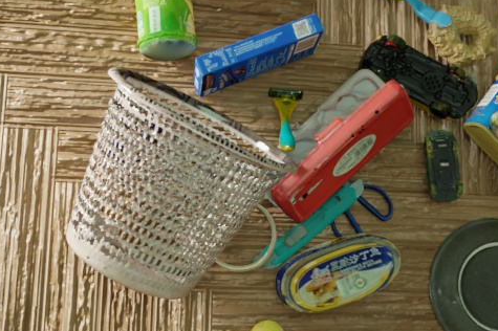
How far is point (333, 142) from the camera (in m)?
1.100
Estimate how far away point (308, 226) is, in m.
1.147
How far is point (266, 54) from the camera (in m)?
1.146
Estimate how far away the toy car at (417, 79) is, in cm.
121.1
